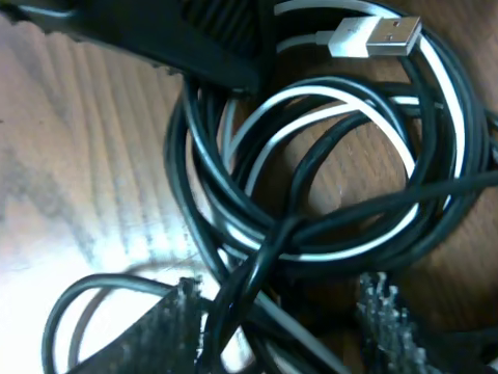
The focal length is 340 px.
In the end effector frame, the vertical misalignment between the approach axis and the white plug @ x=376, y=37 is 0.070 m up.
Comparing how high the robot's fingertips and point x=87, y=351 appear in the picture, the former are higher.
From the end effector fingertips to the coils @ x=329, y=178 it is 0.051 m.
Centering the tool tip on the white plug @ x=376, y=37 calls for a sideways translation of 0.030 m right.
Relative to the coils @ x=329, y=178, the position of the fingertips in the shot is lower.
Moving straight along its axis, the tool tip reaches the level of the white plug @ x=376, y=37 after 0.038 m.
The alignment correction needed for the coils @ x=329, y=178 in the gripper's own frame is 0.020 m right and 0.022 m up.
